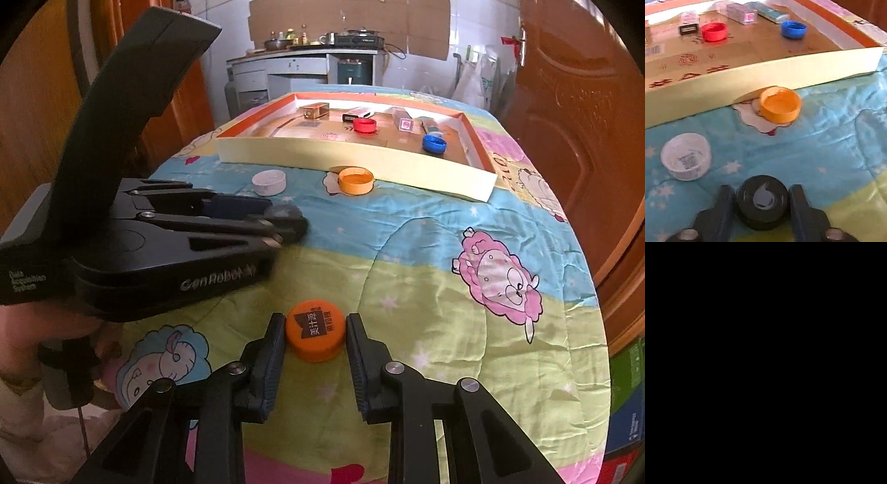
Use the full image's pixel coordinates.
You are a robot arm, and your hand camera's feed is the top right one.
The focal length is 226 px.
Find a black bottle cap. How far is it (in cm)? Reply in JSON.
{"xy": [763, 201], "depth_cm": 11.4}
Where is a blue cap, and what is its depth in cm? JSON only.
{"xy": [793, 29], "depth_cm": 23.5}
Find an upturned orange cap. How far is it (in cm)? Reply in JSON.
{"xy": [779, 104], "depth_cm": 16.7}
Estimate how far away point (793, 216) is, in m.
0.099
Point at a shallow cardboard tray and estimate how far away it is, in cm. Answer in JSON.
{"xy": [728, 97], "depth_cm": 16.8}
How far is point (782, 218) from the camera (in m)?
0.112
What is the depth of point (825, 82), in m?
0.198
